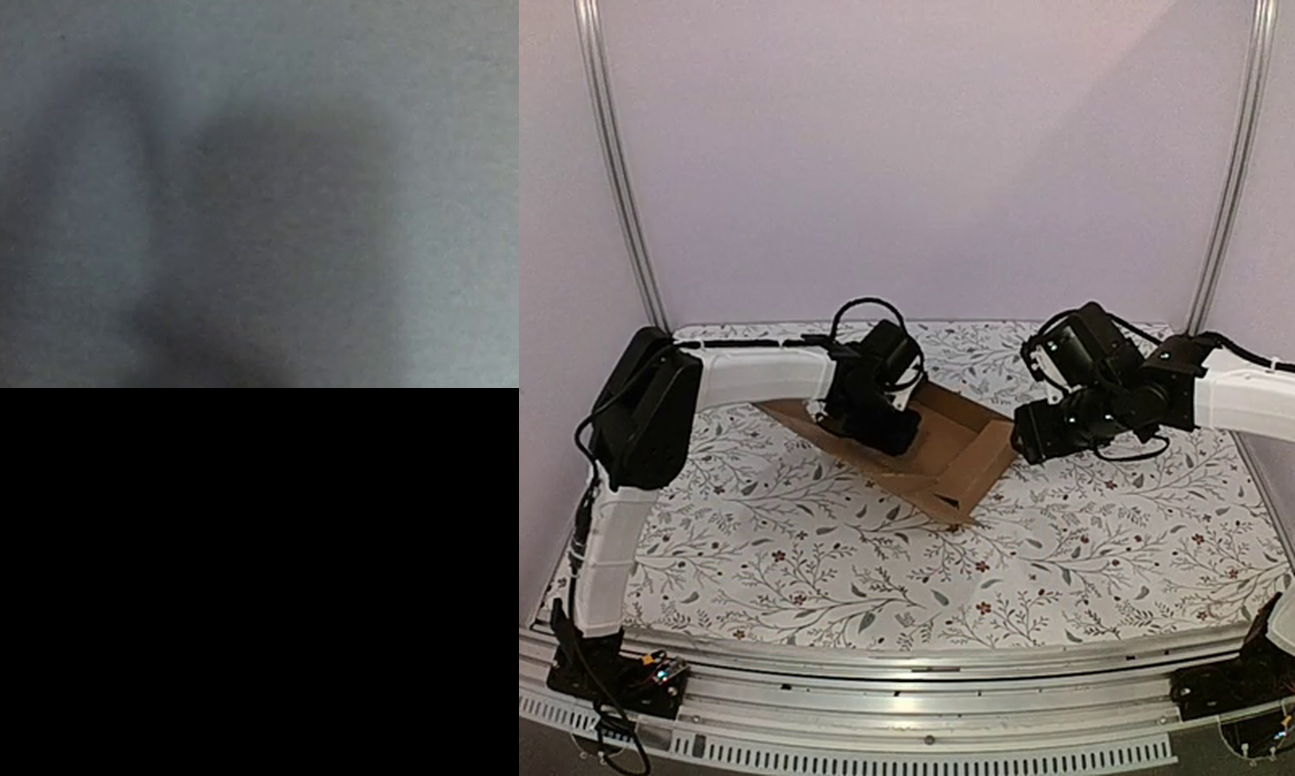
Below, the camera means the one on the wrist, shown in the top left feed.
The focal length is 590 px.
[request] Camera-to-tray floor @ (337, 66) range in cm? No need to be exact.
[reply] 11
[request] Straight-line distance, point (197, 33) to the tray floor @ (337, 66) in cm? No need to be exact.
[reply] 3
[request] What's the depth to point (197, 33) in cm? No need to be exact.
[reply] 11
